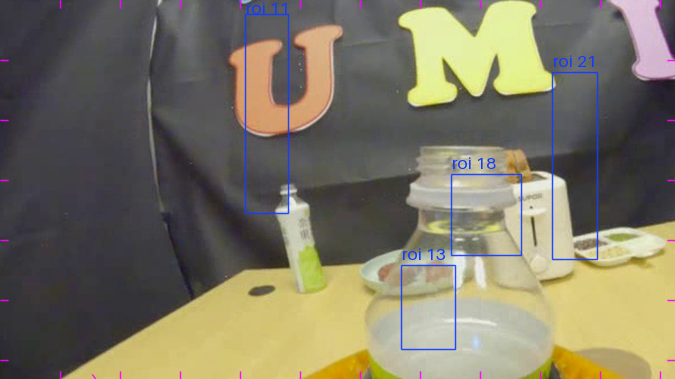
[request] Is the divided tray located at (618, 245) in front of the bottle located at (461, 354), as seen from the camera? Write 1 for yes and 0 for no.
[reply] 0
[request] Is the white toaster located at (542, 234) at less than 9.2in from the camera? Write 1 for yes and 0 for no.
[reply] 0
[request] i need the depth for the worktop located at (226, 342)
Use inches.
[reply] Around 18.4in.
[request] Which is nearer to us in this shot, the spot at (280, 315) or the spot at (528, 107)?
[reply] Should be the spot at (280, 315).
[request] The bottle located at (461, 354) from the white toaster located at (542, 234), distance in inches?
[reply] Roughly 18.1in in a straight line.
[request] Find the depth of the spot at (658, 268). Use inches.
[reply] The camera is 15.0in from the spot at (658, 268).
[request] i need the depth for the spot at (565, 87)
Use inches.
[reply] It's about 26.9in away.
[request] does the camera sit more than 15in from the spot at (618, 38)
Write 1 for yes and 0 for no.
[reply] 1
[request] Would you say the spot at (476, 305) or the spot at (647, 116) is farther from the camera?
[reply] The spot at (647, 116) sits farther back.
